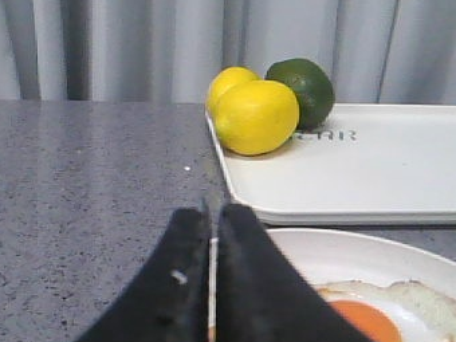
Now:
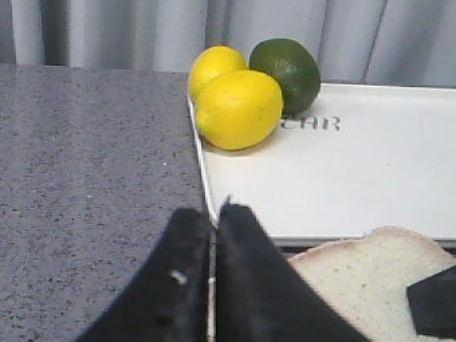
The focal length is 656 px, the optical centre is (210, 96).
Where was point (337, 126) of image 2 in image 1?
[353, 137]
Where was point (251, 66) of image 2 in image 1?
[267, 79]
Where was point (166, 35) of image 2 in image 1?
[184, 68]
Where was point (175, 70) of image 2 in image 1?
[193, 101]
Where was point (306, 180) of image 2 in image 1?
[326, 175]
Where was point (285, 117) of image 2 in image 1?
[301, 130]
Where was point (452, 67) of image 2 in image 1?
out of view
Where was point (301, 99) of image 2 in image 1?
[316, 111]
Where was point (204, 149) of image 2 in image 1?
[225, 155]
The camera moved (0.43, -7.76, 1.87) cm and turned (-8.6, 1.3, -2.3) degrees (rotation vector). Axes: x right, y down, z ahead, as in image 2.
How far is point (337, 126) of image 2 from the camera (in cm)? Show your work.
Same point in image 1: (353, 137)
Lens distortion: small
Without the rotation = (353, 137) rotated by (8.6, -1.3, 2.3) degrees = (338, 44)
Disparity in y = 44 - 126 = -82 px
Pixels from centre = 44 - 96 = -52 px
Depth = (focal length * move down - pixels from centre * move ahead) / disparity = (656 * (-7.76) - (-52) * 1.87) / (-82) = (-5090.56 - (-97.24)) / (-82) = -4993.32 / (-82) = 60.9 cm
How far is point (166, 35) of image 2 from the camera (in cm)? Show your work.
Same point in image 1: (184, 68)
Lens distortion: small
Without the rotation = (184, 68) rotated by (8.6, -1.3, 2.3) degrees = (172, -33)
Disparity in y = -33 - 35 = -68 px
Pixels from centre = -33 - 96 = -129 px
Depth = (focal length * move down - pixels from centre * move ahead) / disparity = (656 * (-7.76) - (-129) * 1.87) / (-68) = (-5090.56 - (-241.23)) / (-68) = -4849.33 / (-68) = 71.3 cm
